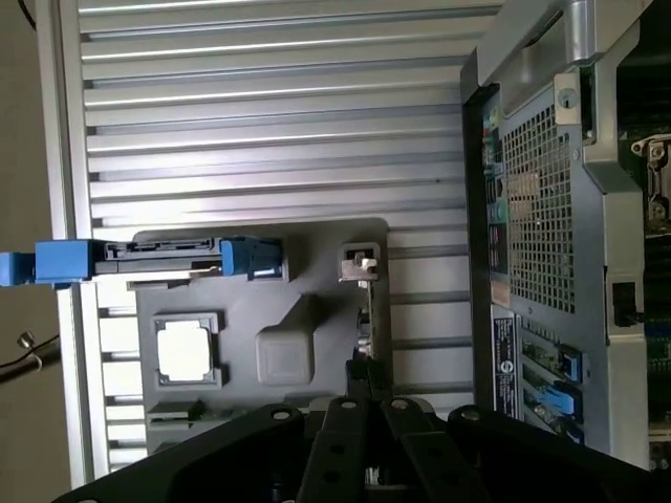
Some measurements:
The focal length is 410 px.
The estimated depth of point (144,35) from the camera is 13.9in.
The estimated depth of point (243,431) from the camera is 3.7in.
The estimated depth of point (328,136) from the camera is 13.7in.
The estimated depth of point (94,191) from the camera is 14.2in.
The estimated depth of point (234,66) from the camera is 13.7in.
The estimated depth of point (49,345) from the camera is 22.6in.
